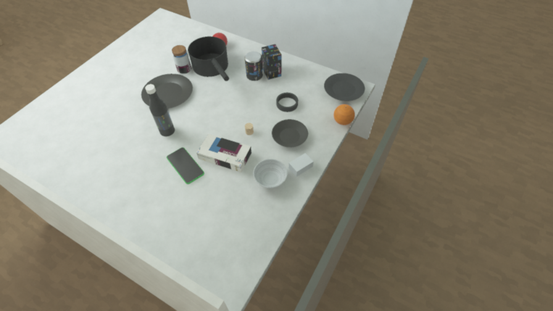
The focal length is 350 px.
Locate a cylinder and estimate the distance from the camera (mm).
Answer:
[249, 129], 1341 mm

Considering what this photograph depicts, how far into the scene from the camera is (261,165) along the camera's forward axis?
125.0 cm

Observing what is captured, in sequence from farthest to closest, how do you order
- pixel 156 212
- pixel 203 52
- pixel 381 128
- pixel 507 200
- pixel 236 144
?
pixel 381 128 → pixel 507 200 → pixel 203 52 → pixel 236 144 → pixel 156 212

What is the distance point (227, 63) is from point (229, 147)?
19.83 inches

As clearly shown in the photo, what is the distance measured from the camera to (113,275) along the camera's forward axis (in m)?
1.673

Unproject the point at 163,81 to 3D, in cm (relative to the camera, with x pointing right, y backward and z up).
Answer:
(-49.8, -154.5, 32.6)

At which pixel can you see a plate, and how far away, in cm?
(170,89), 151.9 cm

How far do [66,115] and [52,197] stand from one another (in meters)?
0.678

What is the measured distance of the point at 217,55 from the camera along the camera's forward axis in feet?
5.423

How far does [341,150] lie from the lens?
210.1 centimetres

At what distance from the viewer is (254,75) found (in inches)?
59.91

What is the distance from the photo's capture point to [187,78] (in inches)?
60.82

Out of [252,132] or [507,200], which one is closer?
[252,132]

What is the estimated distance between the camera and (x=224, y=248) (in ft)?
3.603

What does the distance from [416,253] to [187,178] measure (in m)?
1.189

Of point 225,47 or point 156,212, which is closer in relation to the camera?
point 156,212

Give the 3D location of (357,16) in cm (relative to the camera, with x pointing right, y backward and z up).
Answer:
(36.8, -159.7, 63.3)

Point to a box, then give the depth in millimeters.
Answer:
(224, 152), 1269 millimeters

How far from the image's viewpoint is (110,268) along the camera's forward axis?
1.692 m

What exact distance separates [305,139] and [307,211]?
25.51 inches
